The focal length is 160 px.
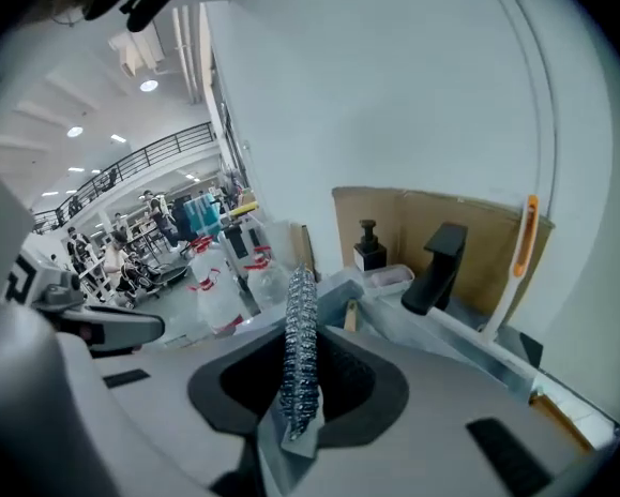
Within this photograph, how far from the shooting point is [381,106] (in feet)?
0.980

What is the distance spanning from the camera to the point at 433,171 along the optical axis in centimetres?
27.8

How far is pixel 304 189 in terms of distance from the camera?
0.819 metres

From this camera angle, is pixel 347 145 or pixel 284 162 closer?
pixel 347 145

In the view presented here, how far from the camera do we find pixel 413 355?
0.055 metres

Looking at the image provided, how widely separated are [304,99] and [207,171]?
248.56 inches

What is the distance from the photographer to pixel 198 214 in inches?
76.23

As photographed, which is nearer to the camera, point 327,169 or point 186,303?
point 327,169

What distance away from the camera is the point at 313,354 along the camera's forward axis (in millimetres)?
81

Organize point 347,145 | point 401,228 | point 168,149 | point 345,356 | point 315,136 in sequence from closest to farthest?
point 345,356 → point 401,228 → point 347,145 → point 315,136 → point 168,149

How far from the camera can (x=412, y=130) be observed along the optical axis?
271mm

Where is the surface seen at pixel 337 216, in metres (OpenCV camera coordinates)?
(0.114, -0.129, 0.647)

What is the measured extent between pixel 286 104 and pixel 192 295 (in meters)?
2.060

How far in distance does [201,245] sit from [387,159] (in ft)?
4.135

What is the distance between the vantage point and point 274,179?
3.848 ft

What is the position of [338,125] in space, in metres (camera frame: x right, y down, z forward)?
(0.095, -0.393, 0.442)

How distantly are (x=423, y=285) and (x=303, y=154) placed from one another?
0.717 metres

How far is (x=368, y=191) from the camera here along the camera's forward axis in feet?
1.473

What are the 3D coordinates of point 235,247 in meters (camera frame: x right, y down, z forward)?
(-0.580, -0.004, 1.178)

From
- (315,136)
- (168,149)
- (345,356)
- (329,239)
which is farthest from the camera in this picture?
(168,149)

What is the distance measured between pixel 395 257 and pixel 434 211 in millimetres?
181

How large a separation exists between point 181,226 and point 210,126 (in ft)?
15.399
